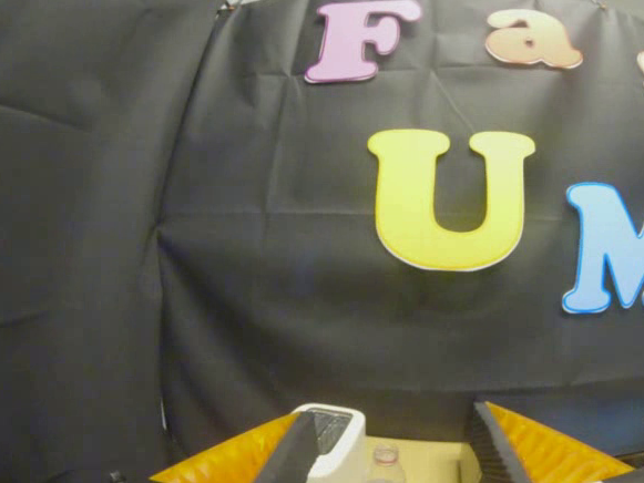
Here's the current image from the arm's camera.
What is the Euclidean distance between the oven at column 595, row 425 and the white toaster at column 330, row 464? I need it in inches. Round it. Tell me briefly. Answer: It comes to 16 inches.
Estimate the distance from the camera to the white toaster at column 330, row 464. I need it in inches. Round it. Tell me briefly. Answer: 16 inches from the camera.
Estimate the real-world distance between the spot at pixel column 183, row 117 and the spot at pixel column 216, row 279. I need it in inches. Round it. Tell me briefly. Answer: They're about 20 inches apart.
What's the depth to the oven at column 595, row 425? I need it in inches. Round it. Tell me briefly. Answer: Somewhere near 14 inches.
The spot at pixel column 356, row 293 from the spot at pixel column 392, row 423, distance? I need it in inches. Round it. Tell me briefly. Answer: Somewhere around 14 inches.
